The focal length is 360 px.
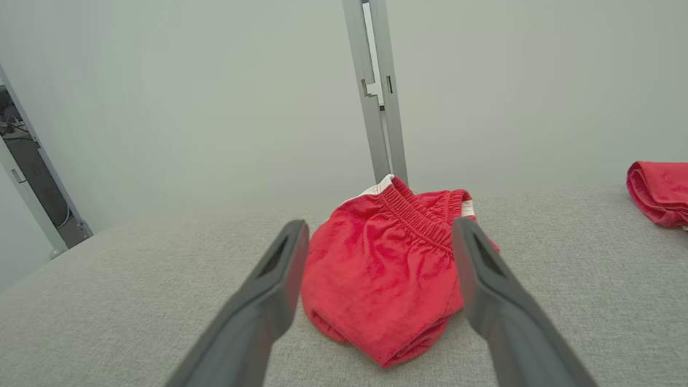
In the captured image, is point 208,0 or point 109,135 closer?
point 208,0

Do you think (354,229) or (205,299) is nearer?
(354,229)

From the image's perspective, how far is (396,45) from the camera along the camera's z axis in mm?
715

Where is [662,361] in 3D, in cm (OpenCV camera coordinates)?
(20.2, 10.7, 20.7)

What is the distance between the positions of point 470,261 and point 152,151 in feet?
3.492

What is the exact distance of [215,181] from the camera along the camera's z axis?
3.227ft

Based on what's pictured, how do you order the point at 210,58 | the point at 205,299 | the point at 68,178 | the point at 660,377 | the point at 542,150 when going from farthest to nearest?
the point at 68,178 > the point at 210,58 > the point at 542,150 > the point at 205,299 > the point at 660,377

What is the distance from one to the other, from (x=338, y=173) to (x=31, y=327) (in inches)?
24.03

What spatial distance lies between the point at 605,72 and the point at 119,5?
40.58 inches

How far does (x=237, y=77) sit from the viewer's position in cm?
83.7

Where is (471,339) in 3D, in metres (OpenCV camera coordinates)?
(0.093, 0.106, 0.253)

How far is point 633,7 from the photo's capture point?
57.5 centimetres

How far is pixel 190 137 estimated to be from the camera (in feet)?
3.095

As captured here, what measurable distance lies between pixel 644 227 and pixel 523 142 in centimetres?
42.3

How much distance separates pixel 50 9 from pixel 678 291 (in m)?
1.269

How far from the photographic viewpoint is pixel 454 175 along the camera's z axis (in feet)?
2.606

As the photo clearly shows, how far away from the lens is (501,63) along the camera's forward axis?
0.672 metres

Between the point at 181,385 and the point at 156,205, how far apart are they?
1136 millimetres

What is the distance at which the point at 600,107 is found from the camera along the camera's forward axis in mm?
654

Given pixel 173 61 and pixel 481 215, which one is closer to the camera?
pixel 481 215

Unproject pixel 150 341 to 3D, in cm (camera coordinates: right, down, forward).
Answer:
(-17.6, 13.5, 33.2)

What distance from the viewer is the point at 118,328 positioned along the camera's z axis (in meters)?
0.360

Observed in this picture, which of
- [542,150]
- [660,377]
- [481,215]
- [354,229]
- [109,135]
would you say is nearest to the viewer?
[660,377]
